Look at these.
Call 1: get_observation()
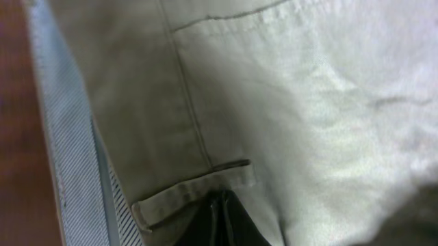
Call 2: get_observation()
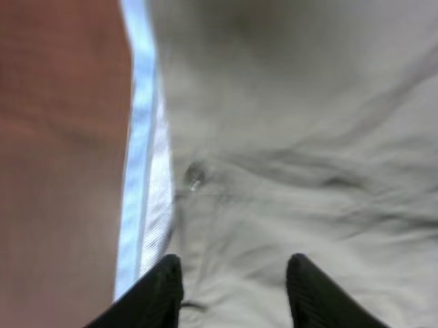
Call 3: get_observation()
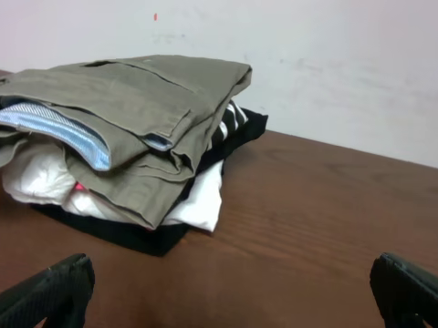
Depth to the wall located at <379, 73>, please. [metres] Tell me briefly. The depth is 0.536 m.
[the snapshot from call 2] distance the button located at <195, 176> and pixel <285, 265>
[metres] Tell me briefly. Just about 0.109 m.
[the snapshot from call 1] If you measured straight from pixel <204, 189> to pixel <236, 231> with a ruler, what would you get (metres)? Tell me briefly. Around 0.043 m.
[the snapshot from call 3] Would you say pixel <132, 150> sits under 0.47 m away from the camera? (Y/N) Y
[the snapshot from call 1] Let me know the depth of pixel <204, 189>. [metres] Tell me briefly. Somewhere near 0.102 m.
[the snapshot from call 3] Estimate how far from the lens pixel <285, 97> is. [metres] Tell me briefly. Roughly 0.585 m.
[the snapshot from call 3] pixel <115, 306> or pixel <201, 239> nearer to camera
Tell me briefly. The closer one is pixel <115, 306>.
